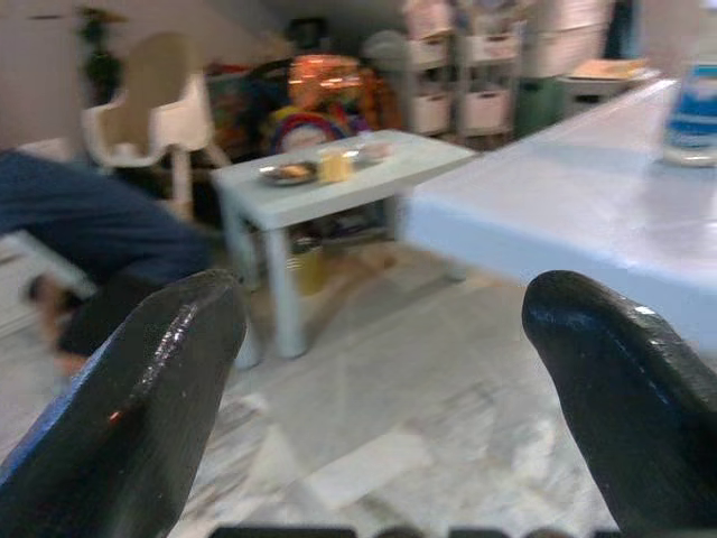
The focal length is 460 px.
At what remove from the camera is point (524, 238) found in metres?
0.320

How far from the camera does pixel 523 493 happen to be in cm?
91.4

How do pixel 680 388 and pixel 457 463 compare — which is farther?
pixel 457 463

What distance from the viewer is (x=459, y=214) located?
0.360 meters

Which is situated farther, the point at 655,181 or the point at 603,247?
the point at 655,181

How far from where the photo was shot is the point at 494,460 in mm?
981

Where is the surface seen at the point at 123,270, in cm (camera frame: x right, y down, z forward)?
(-51.0, 0.7, 98.1)

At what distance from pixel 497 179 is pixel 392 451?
30.54 inches

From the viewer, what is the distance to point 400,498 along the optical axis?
922 mm

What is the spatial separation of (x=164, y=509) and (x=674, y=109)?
47.5 centimetres

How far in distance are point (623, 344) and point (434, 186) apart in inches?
13.81

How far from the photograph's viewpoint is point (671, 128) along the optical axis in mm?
399

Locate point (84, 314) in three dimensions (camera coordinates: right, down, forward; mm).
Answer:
(-549, 94, 906)

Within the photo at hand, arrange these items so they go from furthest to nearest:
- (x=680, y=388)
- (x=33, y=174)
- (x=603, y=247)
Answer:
(x=33, y=174) > (x=603, y=247) > (x=680, y=388)

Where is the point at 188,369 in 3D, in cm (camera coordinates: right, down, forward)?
(-2.7, 1.6, 7.1)

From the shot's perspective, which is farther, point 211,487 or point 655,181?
point 211,487

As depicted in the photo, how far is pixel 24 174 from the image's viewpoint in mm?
872

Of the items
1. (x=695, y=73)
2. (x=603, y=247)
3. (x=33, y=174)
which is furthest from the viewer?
(x=33, y=174)

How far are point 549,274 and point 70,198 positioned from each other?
40.32 inches

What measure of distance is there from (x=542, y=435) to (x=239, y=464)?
2.239ft

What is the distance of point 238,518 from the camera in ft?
2.984

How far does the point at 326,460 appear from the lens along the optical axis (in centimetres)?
101.0
